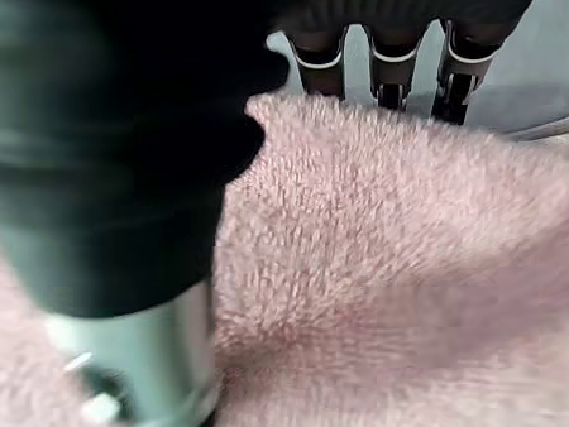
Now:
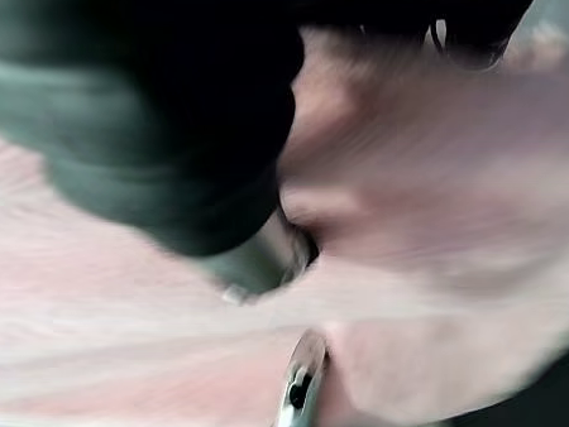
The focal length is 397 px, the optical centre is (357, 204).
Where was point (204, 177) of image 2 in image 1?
on the gripper
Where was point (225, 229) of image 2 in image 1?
on the gripper
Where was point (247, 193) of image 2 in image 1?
on the gripper
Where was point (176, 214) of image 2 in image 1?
on the gripper
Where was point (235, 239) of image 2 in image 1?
on the gripper
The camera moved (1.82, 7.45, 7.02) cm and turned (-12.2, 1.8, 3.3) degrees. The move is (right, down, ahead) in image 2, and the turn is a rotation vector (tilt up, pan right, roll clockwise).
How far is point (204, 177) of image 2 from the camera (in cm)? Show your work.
Same point in image 1: it moves with the camera, so can't triangulate
Estimated depth ≈ 6.9 cm
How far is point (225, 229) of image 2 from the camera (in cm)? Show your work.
Same point in image 1: it moves with the camera, so can't triangulate
Estimated depth ≈ 8.6 cm
